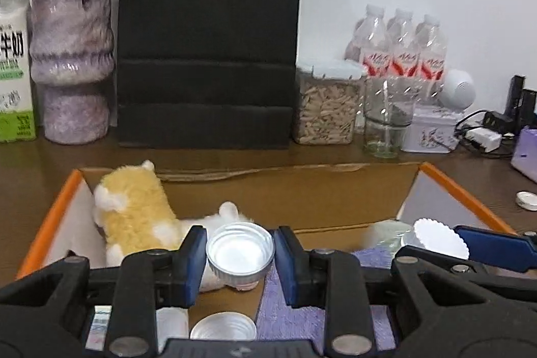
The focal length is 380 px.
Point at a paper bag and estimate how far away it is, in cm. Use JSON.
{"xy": [209, 35], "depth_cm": 51.0}
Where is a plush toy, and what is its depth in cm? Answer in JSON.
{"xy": [138, 214], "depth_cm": 25.5}
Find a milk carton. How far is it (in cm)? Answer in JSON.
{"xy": [8, 71], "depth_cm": 50.2}
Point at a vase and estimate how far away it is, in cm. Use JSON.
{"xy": [72, 66], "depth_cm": 49.0}
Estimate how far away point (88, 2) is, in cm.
47.3
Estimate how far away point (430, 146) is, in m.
0.58
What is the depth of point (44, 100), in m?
0.54
